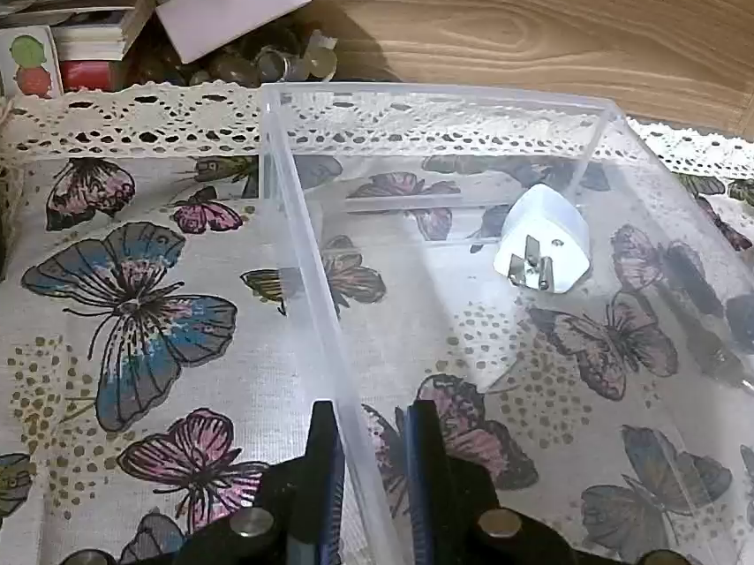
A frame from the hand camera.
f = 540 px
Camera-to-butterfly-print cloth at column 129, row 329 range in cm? 19.6
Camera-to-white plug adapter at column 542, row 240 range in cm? 22.4
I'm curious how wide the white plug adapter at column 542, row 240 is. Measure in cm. 3.9
